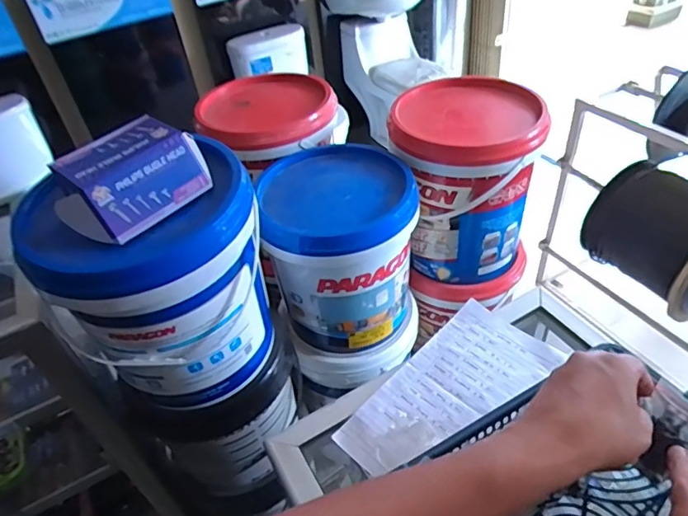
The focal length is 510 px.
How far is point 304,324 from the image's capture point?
0.994 meters

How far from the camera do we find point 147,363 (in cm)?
68.3

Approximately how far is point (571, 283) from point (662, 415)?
1.701m

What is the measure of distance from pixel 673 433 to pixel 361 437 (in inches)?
11.02

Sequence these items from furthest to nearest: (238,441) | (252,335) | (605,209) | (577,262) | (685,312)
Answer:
(577,262) → (605,209) → (685,312) → (238,441) → (252,335)

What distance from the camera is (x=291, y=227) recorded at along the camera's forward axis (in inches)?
32.05

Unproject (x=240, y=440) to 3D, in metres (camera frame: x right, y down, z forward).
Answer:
(-0.179, 0.316, 0.876)

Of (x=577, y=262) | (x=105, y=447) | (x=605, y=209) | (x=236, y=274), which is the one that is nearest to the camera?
(x=236, y=274)

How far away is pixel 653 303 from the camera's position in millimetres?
1671

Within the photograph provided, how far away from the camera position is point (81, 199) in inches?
22.06

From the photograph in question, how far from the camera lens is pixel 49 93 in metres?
1.533

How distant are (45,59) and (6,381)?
0.864 meters

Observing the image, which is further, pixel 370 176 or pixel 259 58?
pixel 259 58

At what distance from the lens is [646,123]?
4.506 feet

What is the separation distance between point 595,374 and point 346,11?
263.4 cm

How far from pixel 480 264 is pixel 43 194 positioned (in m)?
0.825

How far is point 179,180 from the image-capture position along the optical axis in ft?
2.054

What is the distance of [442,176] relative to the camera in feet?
3.212

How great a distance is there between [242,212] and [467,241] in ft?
2.029

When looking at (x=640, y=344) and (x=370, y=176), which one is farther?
(x=640, y=344)

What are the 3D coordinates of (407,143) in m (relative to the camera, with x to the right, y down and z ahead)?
(0.123, -0.225, 0.989)

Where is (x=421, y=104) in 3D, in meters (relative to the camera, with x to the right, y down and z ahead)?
(0.157, -0.314, 1.032)

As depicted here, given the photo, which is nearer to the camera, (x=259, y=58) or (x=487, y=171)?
(x=487, y=171)
